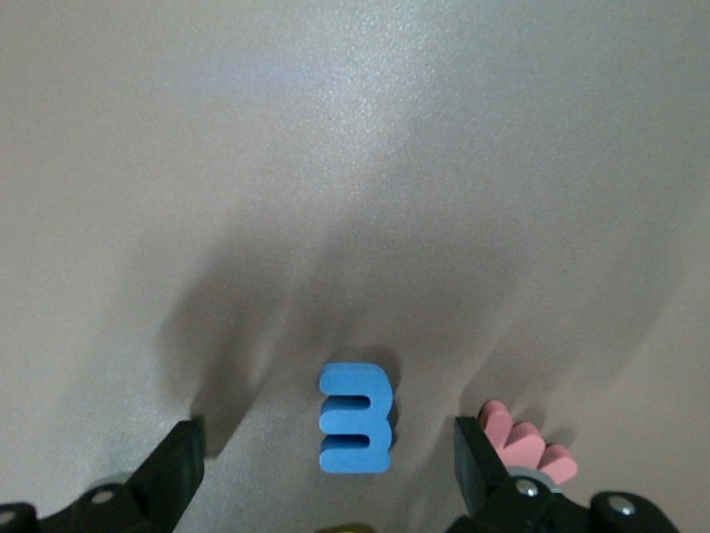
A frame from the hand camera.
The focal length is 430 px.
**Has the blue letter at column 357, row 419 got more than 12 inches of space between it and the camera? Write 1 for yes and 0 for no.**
0

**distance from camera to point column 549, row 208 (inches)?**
5.5 inches

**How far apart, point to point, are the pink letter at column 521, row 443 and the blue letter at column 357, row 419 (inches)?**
2.2 inches

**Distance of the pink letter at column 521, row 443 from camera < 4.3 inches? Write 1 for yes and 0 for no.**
0

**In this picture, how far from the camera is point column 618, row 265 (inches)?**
5.7 inches

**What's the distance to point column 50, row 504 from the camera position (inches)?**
5.9 inches

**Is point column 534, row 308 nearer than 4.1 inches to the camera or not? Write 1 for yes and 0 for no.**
0

